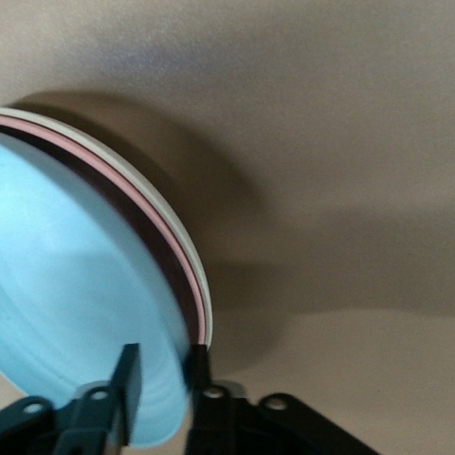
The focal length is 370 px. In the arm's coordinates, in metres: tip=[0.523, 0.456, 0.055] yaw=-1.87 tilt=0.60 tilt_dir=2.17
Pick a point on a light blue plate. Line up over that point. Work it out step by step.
Light blue plate: pixel (34, 265)
Spot straight below the gripper: (203, 292)
Offset right in the picture: about -0.091 m
Offset up in the picture: about 0.012 m
Picture right, in the arm's axes = (cos(yaw), sin(yaw)) = (cos(-1.87), sin(-1.87)) = (-0.295, -0.956)
Picture up, in the arm's axes = (-sin(yaw), cos(yaw)) = (0.956, -0.295)
Move = offset right * picture right + offset up * picture up = -0.091 * (-0.295, -0.956) + 0.012 * (0.956, -0.295) = (0.038, 0.083) m
Target = tip + move = (0.523, 0.456) + (0.038, 0.083) = (0.561, 0.539) m
Distance to move = sqrt(0.038^2 + 0.083^2) = 0.091 m
Lined up before the move (within 0.02 m)? 0.091 >= 0.02, so no
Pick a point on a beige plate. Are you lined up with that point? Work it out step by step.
Beige plate: pixel (152, 192)
Spot straight below the gripper: (203, 292)
Offset right in the picture: about -0.012 m
Offset up in the picture: about 0.074 m
Picture right, in the arm's axes = (cos(yaw), sin(yaw)) = (cos(-1.87), sin(-1.87)) = (-0.295, -0.956)
Picture up, in the arm's axes = (-sin(yaw), cos(yaw)) = (0.956, -0.295)
Move = offset right * picture right + offset up * picture up = -0.012 * (-0.295, -0.956) + 0.074 * (0.956, -0.295) = (0.074, -0.010) m
Target = tip + move = (0.523, 0.456) + (0.074, -0.010) = (0.597, 0.446) m
Distance to move = sqrt(0.074^2 + (-0.010)^2) = 0.075 m
Lined up (within 0.02 m)? 0.075 >= 0.02, so no
